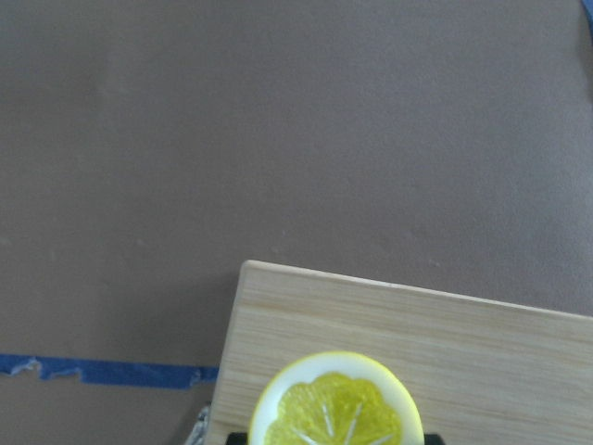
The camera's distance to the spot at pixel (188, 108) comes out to 228 mm.
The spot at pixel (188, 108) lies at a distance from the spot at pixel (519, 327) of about 188 mm.
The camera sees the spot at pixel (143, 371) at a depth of 192 mm.
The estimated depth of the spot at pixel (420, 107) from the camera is 223 mm.
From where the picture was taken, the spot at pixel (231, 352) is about 176 mm away.
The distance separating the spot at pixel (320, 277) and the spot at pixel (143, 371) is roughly 90 mm.
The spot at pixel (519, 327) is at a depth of 175 mm.
